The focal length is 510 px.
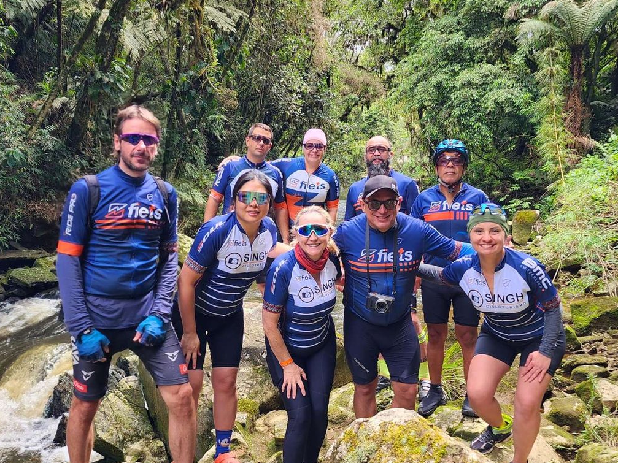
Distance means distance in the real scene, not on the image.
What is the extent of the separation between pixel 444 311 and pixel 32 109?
11.6 metres

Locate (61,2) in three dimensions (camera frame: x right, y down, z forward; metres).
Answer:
(-6.05, -5.60, 12.45)

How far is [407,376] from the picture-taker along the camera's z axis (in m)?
4.05

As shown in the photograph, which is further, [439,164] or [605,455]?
[439,164]

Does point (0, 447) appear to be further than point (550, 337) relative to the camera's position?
Yes

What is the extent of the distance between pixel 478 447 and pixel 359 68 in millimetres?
22129

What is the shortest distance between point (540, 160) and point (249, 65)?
10445 millimetres

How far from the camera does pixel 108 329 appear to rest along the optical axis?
339 cm

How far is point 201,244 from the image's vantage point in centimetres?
382

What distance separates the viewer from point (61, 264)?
3.23m

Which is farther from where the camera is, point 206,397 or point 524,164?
point 524,164

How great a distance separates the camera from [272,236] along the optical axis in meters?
4.14

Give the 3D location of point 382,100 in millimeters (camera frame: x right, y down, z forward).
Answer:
(3430, -6100, 24007)

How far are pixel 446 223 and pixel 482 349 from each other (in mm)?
1403

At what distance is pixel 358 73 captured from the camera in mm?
23900

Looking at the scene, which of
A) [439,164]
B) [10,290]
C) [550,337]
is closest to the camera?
[550,337]

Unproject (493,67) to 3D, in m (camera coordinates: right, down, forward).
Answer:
(6.51, -5.79, 18.21)

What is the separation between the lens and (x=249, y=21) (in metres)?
15.2

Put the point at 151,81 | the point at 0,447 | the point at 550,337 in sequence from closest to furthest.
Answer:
the point at 550,337 → the point at 0,447 → the point at 151,81

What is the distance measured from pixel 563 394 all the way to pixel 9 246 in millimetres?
12388

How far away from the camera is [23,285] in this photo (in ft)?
39.1

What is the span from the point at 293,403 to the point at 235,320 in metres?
0.88

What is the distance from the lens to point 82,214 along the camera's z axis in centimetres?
326
